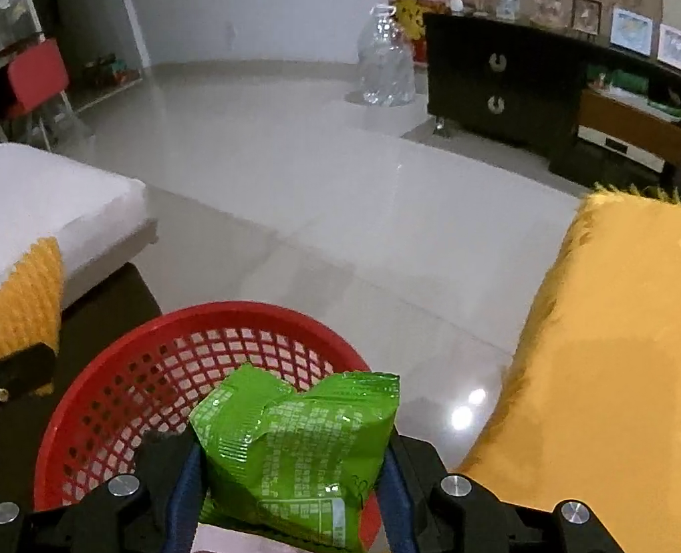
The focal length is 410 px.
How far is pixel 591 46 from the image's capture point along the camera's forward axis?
0.831 metres

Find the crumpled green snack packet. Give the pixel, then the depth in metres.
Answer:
(295, 458), 0.088 metres

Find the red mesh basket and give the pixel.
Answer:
(134, 391)

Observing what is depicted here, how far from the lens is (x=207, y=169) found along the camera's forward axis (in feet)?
4.430

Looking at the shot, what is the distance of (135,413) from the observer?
259 mm

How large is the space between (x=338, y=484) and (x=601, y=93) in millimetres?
1278

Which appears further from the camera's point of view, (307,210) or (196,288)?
(307,210)

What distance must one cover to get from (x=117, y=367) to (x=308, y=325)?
0.439 feet

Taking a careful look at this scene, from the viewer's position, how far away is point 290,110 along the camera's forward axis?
168.5 centimetres

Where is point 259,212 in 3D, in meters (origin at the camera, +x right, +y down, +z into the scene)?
(-0.217, -0.177, 1.099)

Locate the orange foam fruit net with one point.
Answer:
[21, 304]

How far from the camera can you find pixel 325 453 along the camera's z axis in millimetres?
88

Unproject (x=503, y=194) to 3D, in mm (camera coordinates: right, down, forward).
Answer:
(451, -228, 1060)

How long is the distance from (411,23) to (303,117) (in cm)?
64.5

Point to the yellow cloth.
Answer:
(662, 405)

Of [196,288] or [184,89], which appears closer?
[196,288]

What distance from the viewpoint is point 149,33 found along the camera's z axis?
2719mm

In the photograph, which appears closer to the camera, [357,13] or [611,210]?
[611,210]

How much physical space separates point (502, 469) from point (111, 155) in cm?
199.7

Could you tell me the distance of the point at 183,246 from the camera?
102.7cm

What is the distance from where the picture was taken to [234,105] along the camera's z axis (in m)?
1.866
